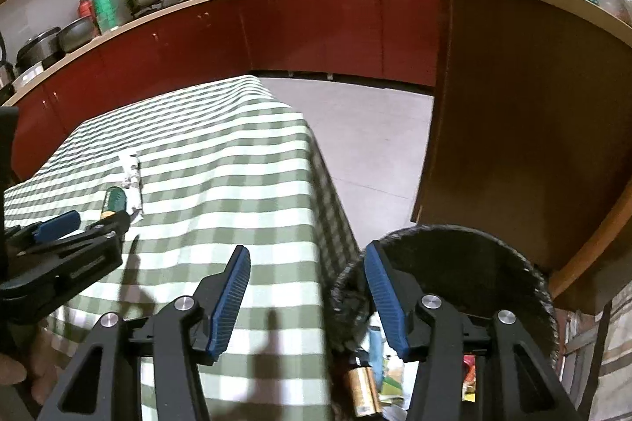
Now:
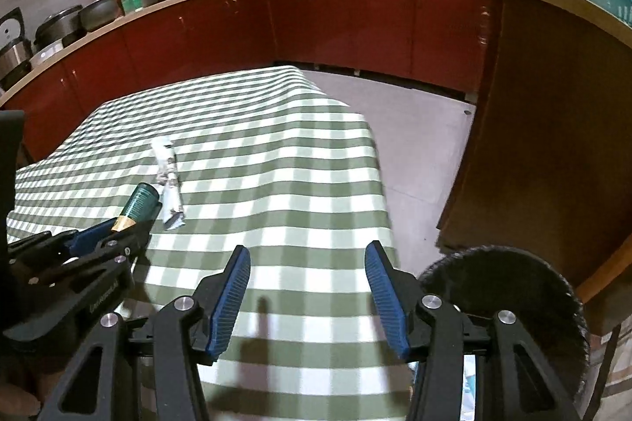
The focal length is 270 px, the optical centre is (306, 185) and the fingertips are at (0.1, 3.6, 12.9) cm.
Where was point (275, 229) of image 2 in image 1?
[210, 215]
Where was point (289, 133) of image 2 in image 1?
[234, 135]
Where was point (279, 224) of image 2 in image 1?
[213, 210]
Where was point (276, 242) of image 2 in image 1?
[211, 225]
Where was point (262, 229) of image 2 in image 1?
[201, 215]
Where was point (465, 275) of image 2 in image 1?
[414, 255]
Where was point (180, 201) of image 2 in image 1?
[140, 200]
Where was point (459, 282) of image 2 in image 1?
[409, 263]
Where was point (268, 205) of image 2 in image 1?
[208, 196]
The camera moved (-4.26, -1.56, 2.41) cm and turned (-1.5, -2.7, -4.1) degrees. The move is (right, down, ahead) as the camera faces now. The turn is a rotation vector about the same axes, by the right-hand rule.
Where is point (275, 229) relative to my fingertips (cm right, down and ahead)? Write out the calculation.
Match in image 1: (210, 215)
Lens distortion: too large to triangulate
Estimated depth ~ 16.7 cm
Right of the camera = (x - centre x) * depth / focal length = (275 - 306) * 16.7 / 270 = -1.9 cm
Down from the camera = (y - centre y) * depth / focal length = (229 - 185) * 16.7 / 270 = 2.7 cm
Offset = (right, down, depth) - fingertips = (-1.9, 2.7, 16.7) - (0.1, 3.6, 12.9) = (-2.0, -0.9, 3.8) cm
Between the fingers? no
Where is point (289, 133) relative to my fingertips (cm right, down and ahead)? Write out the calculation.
Match in image 1: (234, 135)
Lens distortion: too large to triangulate
Estimated depth ~ 24.6 cm
Right of the camera = (x - centre x) * depth / focal length = (289 - 306) * 24.6 / 270 = -1.5 cm
Down from the camera = (y - centre y) * depth / focal length = (133 - 185) * 24.6 / 270 = -4.7 cm
Offset = (right, down, depth) - fingertips = (-1.5, -4.7, 24.6) - (0.1, 3.6, 12.9) = (-1.6, -8.3, 11.7) cm
Between the fingers? no
